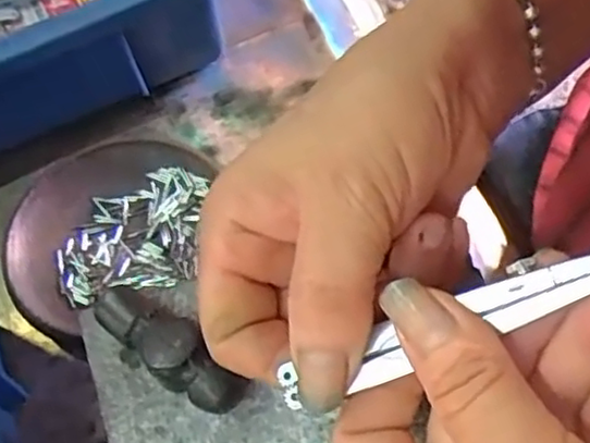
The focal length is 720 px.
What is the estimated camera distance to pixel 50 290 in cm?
35.4

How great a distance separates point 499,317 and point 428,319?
0.019 metres

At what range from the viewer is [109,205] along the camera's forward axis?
1.248 feet

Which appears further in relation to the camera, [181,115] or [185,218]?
[181,115]

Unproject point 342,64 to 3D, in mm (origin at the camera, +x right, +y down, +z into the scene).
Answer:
(14, -45, 210)

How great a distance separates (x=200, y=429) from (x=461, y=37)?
0.159 metres

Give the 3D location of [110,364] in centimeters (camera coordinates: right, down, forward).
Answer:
(-7.0, 5.4, 27.7)

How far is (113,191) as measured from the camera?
15.18 inches

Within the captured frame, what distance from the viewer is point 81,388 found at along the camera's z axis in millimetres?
333

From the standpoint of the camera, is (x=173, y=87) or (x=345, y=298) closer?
(x=345, y=298)

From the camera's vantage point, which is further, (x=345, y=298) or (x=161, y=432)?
(x=161, y=432)

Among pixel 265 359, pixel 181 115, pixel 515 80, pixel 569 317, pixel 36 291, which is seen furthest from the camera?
pixel 181 115

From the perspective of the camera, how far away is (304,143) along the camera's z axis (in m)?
0.201

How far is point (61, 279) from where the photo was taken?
35.9cm

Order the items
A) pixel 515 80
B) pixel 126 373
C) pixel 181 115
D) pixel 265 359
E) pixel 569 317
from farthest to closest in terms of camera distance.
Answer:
pixel 181 115 → pixel 126 373 → pixel 515 80 → pixel 265 359 → pixel 569 317

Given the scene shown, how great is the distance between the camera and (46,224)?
37.3 centimetres

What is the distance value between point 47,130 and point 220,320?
0.248 meters

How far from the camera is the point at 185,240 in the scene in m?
0.365

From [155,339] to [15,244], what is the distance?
0.454 feet

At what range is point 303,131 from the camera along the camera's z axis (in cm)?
20.3

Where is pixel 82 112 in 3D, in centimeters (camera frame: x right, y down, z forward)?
(-11.8, -6.0, 41.3)

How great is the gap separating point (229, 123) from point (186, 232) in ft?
0.247

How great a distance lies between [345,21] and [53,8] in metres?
0.186
